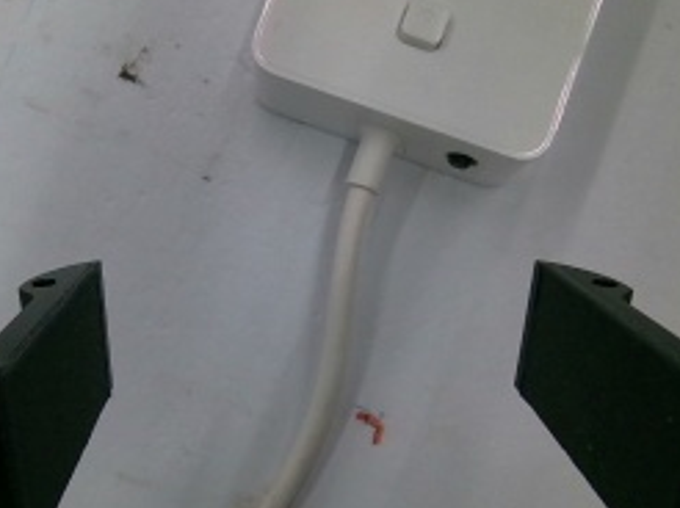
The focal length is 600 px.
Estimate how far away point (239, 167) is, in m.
0.192
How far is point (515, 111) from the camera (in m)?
0.160
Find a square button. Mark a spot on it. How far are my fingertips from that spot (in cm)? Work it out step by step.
Where the fingertips would meet: at (314, 332), depth ~ 11.4 cm
Square button: at (424, 26), depth ~ 16.0 cm
Ahead = object depth - fingertip depth = 16.0 - 11.4 = 4.6 cm
Right of the fingertips ~ 3.4 cm
Down from the fingertips ~ -7.9 cm
Distance = sqrt(ahead**2 + right**2 + down**2) = sqrt(4.6**2 + 3.4**2 + (-7.9)**2) = 9.8 cm
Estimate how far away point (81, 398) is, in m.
0.097
